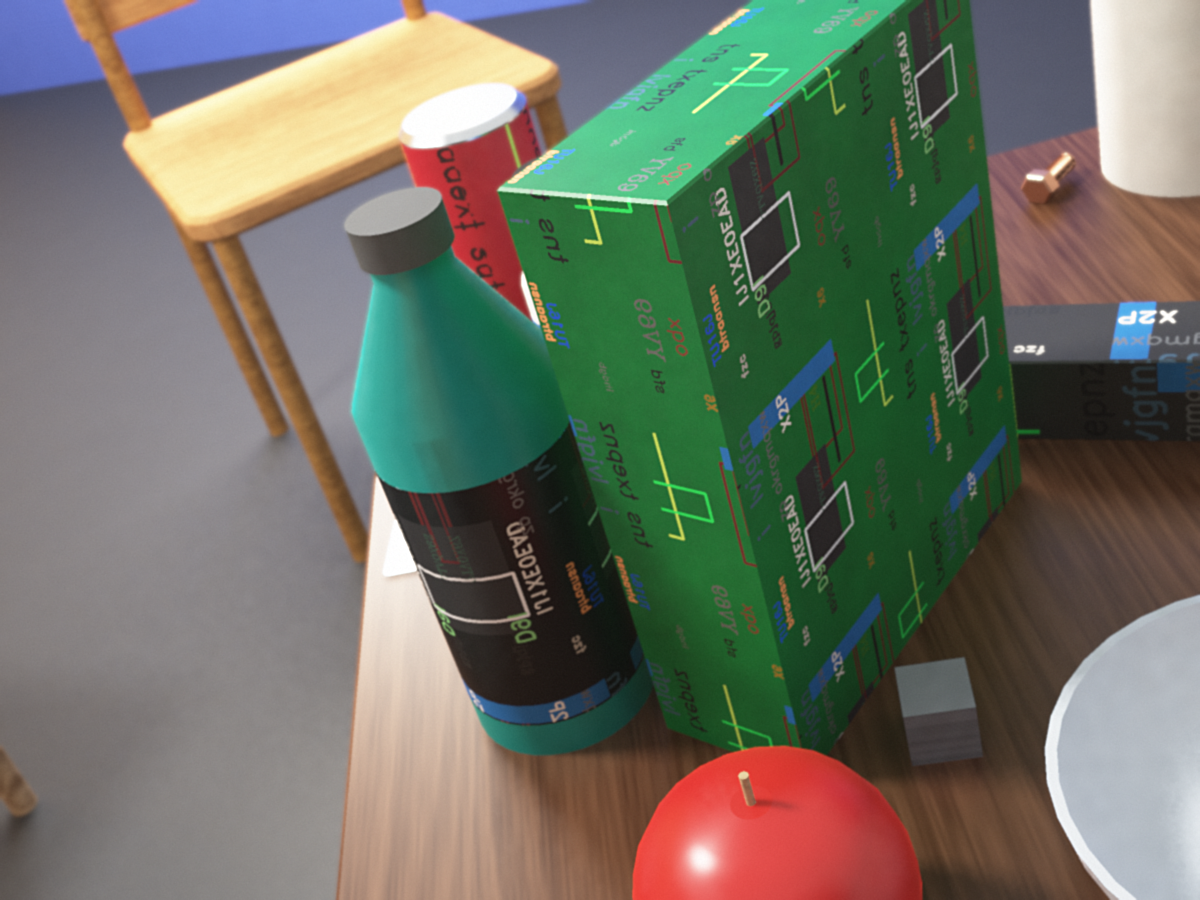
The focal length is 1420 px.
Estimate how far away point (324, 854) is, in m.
1.31
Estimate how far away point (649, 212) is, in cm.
35.0
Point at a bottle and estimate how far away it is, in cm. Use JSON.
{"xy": [490, 488], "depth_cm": 43.2}
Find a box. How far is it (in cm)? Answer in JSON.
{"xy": [781, 351], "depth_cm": 39.7}
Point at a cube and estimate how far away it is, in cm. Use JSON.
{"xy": [939, 712], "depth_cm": 43.7}
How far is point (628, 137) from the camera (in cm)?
38.5
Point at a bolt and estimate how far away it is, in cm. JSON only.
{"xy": [1047, 180], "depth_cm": 72.1}
